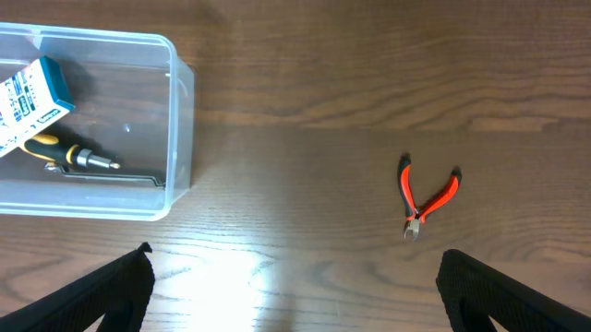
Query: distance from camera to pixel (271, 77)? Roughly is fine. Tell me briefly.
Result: Pixel (271, 77) sits about 39 cm away.
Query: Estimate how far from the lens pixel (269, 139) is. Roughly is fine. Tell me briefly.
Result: Estimated at 40 cm.
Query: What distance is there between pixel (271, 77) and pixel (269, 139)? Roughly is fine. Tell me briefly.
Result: It's about 8 cm.
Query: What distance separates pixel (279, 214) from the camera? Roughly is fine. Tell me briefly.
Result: That's 40 cm.
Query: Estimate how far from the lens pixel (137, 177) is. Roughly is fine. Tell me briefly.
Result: 39 cm or so.
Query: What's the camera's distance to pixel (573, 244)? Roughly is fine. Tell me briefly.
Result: Depth: 41 cm.
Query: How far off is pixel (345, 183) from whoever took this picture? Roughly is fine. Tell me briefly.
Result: It's roughly 40 cm from the lens.
